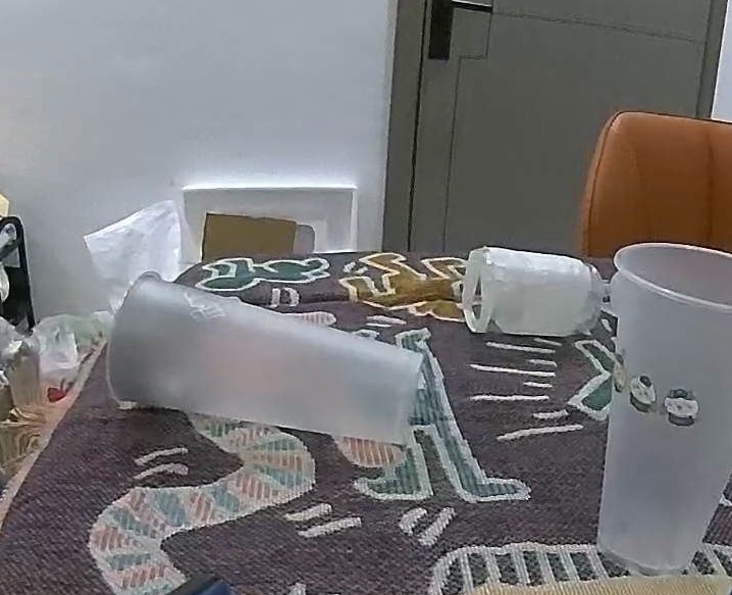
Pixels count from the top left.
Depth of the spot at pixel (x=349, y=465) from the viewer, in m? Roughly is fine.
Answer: 0.42
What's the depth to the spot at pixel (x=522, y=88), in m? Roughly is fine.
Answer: 1.86
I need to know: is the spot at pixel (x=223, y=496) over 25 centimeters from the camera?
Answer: Yes
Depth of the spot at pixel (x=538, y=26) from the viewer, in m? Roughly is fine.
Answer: 1.81
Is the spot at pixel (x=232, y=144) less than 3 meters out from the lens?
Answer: Yes
